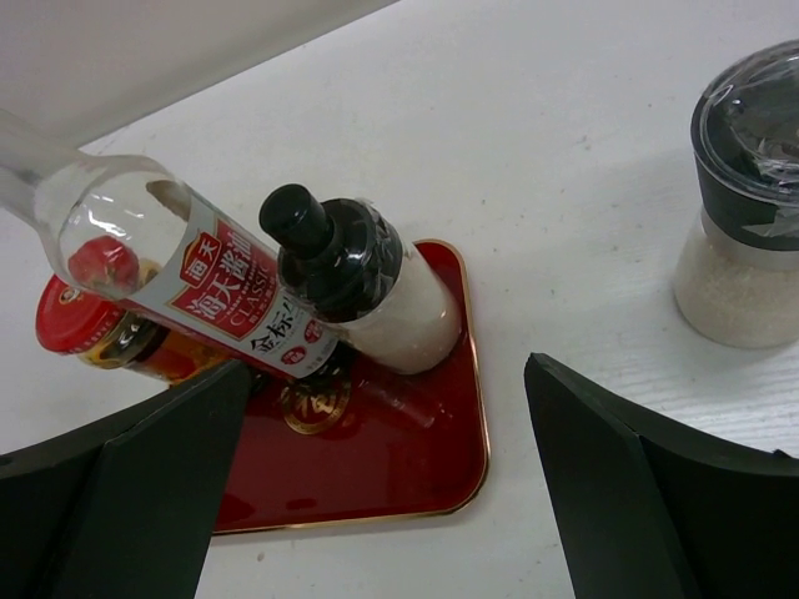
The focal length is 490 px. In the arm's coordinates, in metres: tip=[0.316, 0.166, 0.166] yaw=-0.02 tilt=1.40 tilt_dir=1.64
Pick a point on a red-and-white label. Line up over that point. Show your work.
Red-and-white label: pixel (217, 290)
Going straight down, the gripper lands at: (511, 456)
Error right in the picture ≈ -0.095 m
Error up in the picture ≈ 0.060 m
Picture right, in the arm's axes = (cos(yaw), sin(yaw)) = (cos(-0.02), sin(-0.02)) = (1.000, -0.020)
Picture up, in the arm's axes = (-sin(yaw), cos(yaw)) = (0.020, 1.000)
Move = error right × picture right + error up × picture up = -0.095 × (1.000, -0.020) + 0.060 × (0.020, 1.000) = (-0.094, 0.062) m
New position = tip + move = (0.316, 0.166) + (-0.094, 0.062) = (0.222, 0.228) m
Length of the move = √((-0.094)² + 0.062²) = 0.113 m
Lined up to begin with (within 0.02 m)? 0.113 ≥ 0.02, so no
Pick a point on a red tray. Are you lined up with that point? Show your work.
Red tray: pixel (383, 446)
Going straight down, the gripper lands at: (511, 456)
Error right in the picture ≈ -0.075 m
Error up in the picture ≈ 0.012 m
Picture right, in the arm's axes = (cos(yaw), sin(yaw)) = (cos(-0.02), sin(-0.02)) = (1.000, -0.020)
Picture up, in the arm's axes = (-sin(yaw), cos(yaw)) = (0.020, 1.000)
Move = error right × picture right + error up × picture up = -0.075 × (1.000, -0.020) + 0.012 × (0.020, 1.000) = (-0.075, 0.013) m
New position = tip + move = (0.316, 0.166) + (-0.075, 0.013) = (0.241, 0.179) m
Length of the move = √((-0.075)² + 0.013²) = 0.076 m
Lined up (within 0.02 m)? 0.076 ≥ 0.02, so no
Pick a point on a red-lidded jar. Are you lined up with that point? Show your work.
Red-lidded jar: pixel (79, 323)
Going straight down, the gripper lands at: (511, 456)
Error right in the picture ≈ -0.173 m
Error up in the picture ≈ 0.055 m
Picture right, in the arm's axes = (cos(yaw), sin(yaw)) = (cos(-0.02), sin(-0.02)) = (1.000, -0.020)
Picture up, in the arm's axes = (-sin(yaw), cos(yaw)) = (0.020, 1.000)
Move = error right × picture right + error up × picture up = -0.173 × (1.000, -0.020) + 0.055 × (0.020, 1.000) = (-0.172, 0.058) m
New position = tip + move = (0.316, 0.166) + (-0.172, 0.058) = (0.144, 0.224) m
Length of the move = √((-0.172)² + 0.058²) = 0.182 m
Lined up (within 0.02 m)? 0.182 ≥ 0.02, so no
